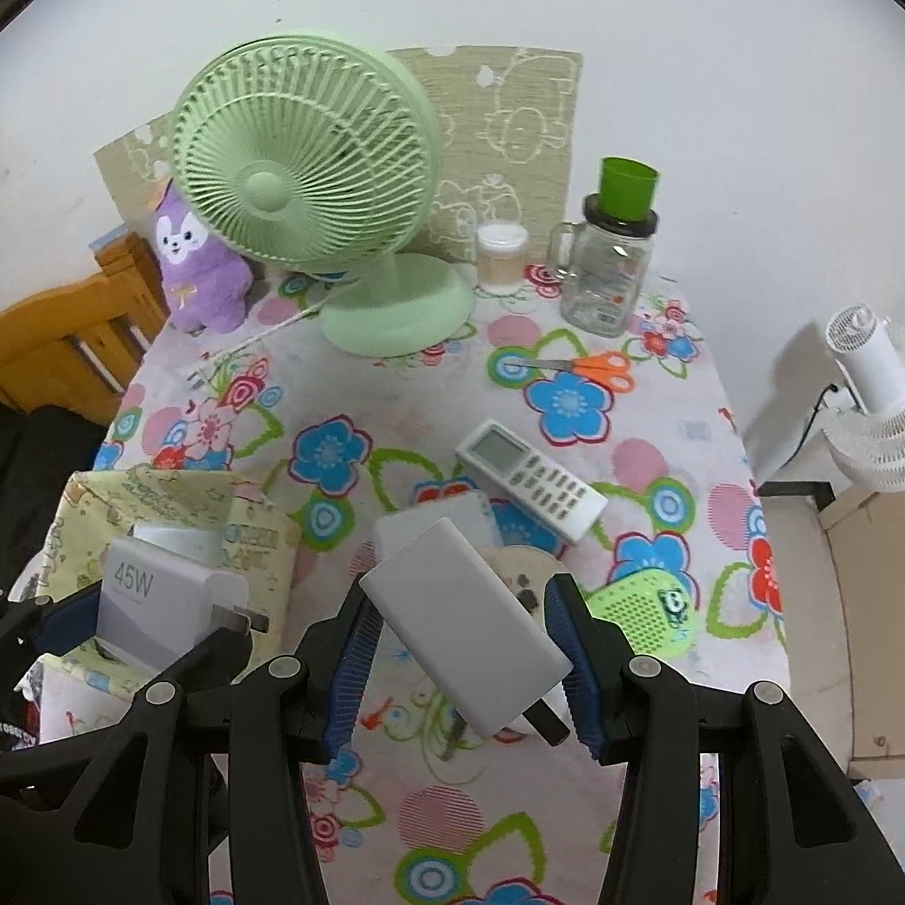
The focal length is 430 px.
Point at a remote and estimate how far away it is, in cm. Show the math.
Pixel: (530, 481)
Endpoints: (465, 438), (592, 525)
Size in pixels = √((592 - 465)² + (525 - 438)²) = 154 px
Physical size ≈ 12.0 cm
Depth = focal length · physical size / size in pixels = 430 · 12.0 / 154 = 33.5 cm
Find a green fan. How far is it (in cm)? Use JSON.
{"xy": [308, 195], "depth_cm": 22.2}
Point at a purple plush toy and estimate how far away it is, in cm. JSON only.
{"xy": [203, 272], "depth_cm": 38.5}
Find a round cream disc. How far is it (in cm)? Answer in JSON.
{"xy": [523, 571], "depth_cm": 29.9}
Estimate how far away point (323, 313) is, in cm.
44.0
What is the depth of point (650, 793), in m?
0.04
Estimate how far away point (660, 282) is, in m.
0.48
